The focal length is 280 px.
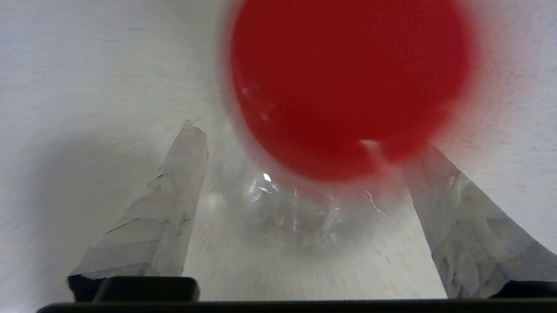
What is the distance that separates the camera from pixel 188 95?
0.239 m

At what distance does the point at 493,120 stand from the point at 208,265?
0.862 ft

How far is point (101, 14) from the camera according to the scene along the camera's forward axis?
0.259m

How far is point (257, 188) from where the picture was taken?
0.220 meters

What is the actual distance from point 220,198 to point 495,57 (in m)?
0.273

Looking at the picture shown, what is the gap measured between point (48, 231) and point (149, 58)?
158 mm

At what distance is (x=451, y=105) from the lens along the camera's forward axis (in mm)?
245

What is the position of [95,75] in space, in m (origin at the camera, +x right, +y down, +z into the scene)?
(-0.160, -0.072, 0.242)

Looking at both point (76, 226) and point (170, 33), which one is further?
point (170, 33)

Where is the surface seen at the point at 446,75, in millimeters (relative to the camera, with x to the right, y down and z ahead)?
(146, -73, 248)

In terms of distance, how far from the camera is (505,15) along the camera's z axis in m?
0.267

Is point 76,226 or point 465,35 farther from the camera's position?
point 465,35

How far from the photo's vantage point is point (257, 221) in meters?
0.214

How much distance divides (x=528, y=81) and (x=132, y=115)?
0.346m

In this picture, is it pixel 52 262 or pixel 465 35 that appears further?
pixel 465 35

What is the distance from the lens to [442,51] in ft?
0.822

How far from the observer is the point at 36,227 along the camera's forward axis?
0.682ft
